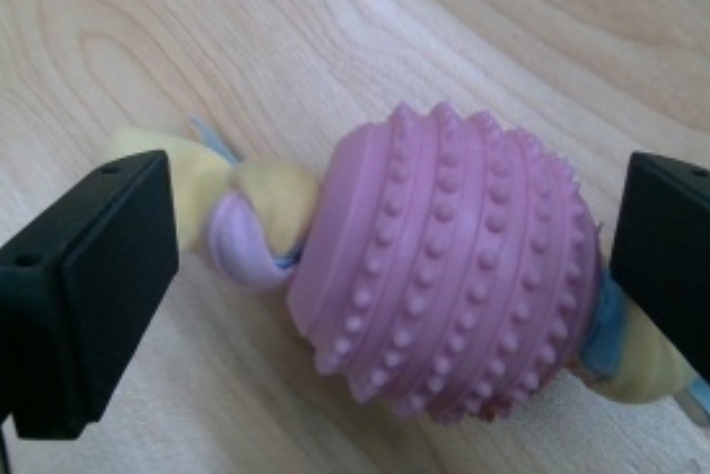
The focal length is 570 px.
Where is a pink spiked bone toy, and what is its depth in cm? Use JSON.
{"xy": [457, 299], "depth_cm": 8.3}
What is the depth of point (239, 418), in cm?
12.3
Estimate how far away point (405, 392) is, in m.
0.090
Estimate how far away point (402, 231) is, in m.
0.083
